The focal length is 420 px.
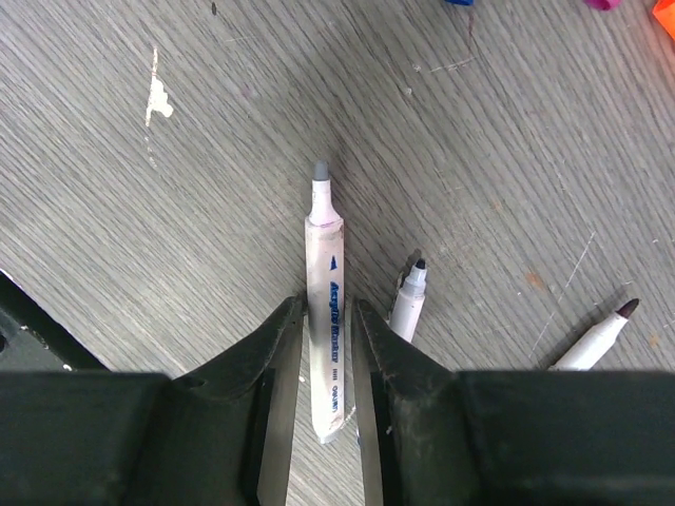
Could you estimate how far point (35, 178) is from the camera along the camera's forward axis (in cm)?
14.3

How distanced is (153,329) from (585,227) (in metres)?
0.16

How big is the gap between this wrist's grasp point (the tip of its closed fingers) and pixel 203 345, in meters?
0.05

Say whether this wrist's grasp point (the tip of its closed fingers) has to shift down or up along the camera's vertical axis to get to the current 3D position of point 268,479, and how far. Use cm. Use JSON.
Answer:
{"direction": "down", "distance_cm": 2.3}

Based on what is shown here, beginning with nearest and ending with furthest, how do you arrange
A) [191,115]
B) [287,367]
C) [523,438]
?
[523,438] < [287,367] < [191,115]

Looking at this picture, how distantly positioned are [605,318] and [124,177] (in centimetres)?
17.2

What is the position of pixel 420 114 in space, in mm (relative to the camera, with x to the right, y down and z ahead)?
(26, -42, 122)

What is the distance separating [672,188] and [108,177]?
17.9 centimetres

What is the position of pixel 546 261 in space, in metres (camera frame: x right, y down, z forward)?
(0.071, 0.001, 0.136)

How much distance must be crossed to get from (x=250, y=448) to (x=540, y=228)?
0.11 metres

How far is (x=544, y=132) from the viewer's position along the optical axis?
0.12 metres

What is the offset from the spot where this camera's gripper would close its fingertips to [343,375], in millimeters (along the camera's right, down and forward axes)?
(7, 27, 9)

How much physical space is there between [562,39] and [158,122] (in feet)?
0.39

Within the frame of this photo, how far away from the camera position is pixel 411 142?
0.13 m

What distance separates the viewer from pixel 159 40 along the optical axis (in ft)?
0.40

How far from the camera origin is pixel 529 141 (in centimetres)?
12.2

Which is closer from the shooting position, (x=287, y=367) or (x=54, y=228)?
(x=287, y=367)

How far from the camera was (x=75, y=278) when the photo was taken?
15.9cm

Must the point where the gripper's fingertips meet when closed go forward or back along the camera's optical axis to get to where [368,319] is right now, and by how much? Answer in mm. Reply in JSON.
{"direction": "back", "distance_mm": 32}

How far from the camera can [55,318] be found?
0.17 metres

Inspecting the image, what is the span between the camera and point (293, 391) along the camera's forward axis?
12.2 cm

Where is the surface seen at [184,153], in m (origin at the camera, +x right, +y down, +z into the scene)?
(-0.048, -0.034, 0.134)

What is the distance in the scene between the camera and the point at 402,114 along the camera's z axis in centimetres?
12.2

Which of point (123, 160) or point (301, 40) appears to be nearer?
point (301, 40)

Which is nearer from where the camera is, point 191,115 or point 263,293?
point 191,115

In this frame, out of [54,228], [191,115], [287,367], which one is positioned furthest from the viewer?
[54,228]
